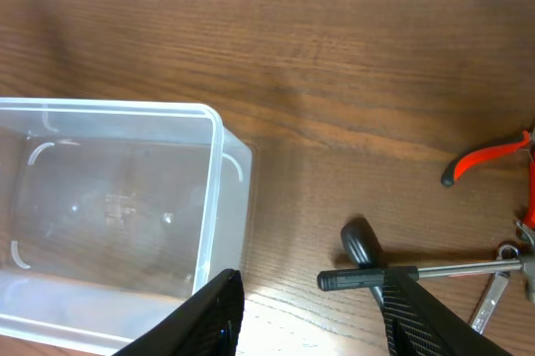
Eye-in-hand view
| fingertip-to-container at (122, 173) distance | 33.2 cm |
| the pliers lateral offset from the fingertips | Right 19.1 cm |
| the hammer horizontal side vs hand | Right |
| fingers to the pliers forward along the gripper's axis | 19.1 cm |
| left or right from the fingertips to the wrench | Right |
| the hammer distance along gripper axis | 12.8 cm |
